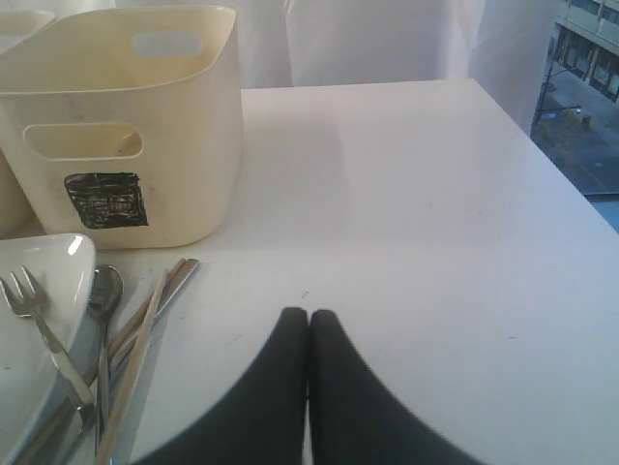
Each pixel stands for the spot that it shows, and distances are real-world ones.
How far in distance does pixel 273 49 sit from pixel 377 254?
0.459 metres

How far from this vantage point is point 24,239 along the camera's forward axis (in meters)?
0.368

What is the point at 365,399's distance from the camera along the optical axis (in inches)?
3.03

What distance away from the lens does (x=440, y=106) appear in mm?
600

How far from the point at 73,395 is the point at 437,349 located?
0.711 feet

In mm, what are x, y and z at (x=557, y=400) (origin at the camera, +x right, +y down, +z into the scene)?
(137, 103, 266)

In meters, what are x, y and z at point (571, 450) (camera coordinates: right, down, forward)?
(0.133, 0.120, 0.243)

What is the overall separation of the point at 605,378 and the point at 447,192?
204mm

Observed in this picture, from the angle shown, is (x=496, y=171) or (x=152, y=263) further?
(x=496, y=171)

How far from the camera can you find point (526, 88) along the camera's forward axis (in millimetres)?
738

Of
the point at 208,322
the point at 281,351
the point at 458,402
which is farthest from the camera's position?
the point at 208,322

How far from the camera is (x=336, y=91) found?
25.97 inches

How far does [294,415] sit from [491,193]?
0.401m

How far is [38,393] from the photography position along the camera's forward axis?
281 mm

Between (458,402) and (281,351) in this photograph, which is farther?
(458,402)

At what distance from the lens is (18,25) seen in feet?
1.666

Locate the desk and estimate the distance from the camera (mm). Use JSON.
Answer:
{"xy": [435, 193], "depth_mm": 440}

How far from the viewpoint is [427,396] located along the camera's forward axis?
27.2cm
